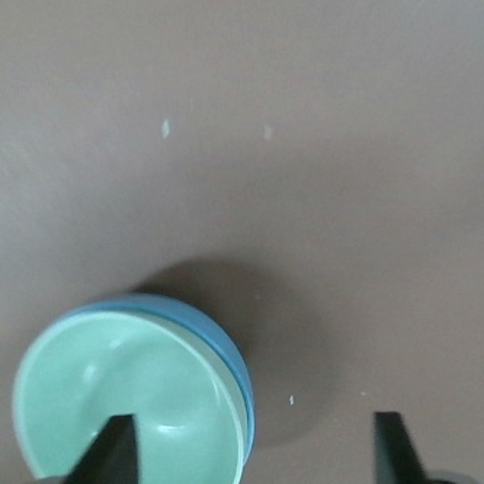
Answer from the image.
- Would the hand remain short of the blue bowl at x=221, y=339 following a 28 cm forward move along its axis? (yes/no)
- No.
- Follow the gripper's pointing line: does it get within 1.4 cm of the blue bowl at x=221, y=339? (yes/no)
- No.
